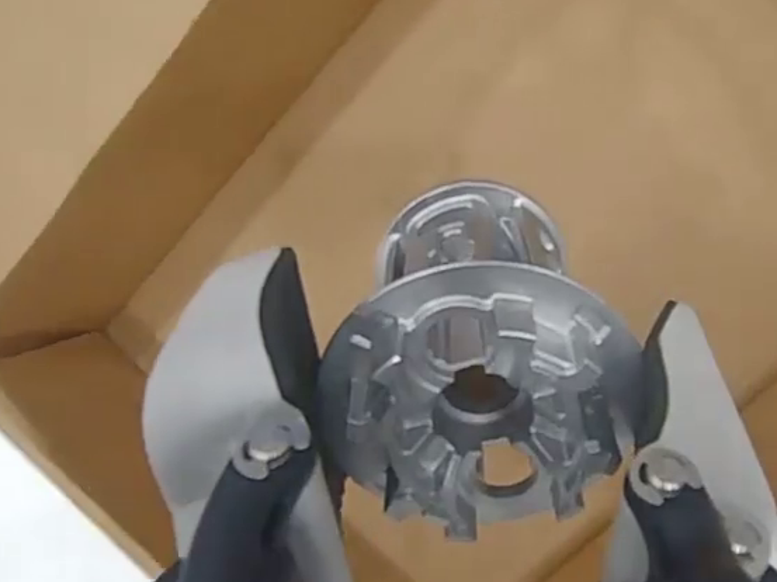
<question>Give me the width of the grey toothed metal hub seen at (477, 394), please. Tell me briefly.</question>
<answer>Looks like 5.4 cm.</answer>
